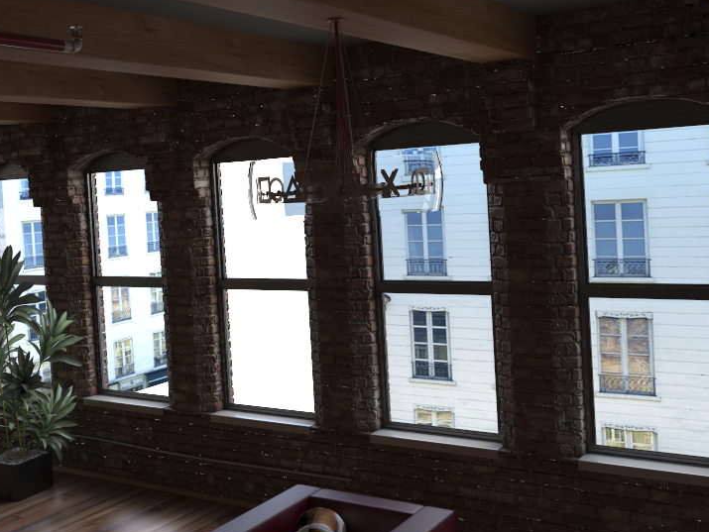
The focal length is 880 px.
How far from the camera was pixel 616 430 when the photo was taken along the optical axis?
549cm

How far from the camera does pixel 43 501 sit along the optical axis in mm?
7238

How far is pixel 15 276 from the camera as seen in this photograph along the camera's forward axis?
7.17m

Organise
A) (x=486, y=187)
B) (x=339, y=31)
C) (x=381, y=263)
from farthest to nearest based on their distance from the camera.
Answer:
(x=381, y=263) > (x=486, y=187) > (x=339, y=31)

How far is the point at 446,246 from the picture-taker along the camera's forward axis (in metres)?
5.98

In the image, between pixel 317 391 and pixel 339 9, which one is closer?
pixel 339 9

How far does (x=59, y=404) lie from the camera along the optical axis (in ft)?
24.9

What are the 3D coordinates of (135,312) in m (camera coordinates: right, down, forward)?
(-1.89, 0.40, 7.58)

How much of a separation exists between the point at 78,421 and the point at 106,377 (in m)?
0.45

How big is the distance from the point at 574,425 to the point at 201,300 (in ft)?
9.99

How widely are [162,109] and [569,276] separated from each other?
3.32 metres

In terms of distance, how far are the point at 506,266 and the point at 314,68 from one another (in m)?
1.82

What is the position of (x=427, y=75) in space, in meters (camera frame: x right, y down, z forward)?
(0.48, -1.24, 5.65)

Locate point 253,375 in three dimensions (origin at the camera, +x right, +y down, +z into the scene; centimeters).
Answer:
(-80, 86, 696)

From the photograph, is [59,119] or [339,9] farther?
[59,119]

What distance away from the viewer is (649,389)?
5.36 meters

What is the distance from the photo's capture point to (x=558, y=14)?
5.16 metres

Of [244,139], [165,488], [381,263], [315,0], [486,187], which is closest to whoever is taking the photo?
[315,0]

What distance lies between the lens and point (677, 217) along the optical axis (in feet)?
17.0

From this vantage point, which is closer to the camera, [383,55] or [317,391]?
[383,55]

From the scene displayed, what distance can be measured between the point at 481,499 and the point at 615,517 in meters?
0.86

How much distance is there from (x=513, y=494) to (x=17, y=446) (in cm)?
494

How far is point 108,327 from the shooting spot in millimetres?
7778
